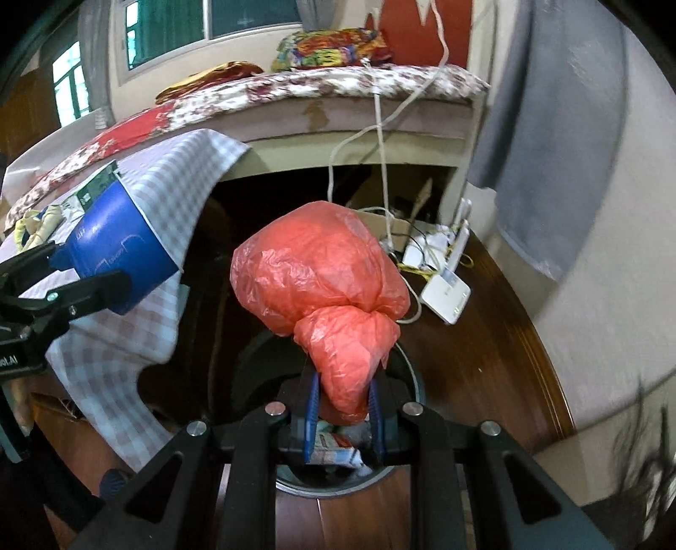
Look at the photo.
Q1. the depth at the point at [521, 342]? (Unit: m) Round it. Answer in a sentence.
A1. The camera sees the point at [521, 342] at a depth of 0.55 m.

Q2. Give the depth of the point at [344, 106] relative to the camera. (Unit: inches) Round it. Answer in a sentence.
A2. The depth of the point at [344, 106] is 19 in.

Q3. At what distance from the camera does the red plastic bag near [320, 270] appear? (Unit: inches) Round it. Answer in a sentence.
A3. The red plastic bag near [320, 270] has a depth from the camera of 4 in.

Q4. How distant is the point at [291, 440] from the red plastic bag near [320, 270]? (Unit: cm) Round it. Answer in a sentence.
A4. A straight line from the red plastic bag near [320, 270] to the point at [291, 440] would be 7 cm long.

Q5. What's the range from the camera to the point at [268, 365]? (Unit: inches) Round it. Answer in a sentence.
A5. Along the camera's viewing axis, the point at [268, 365] is 14 in out.

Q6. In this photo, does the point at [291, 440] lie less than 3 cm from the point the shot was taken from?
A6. No

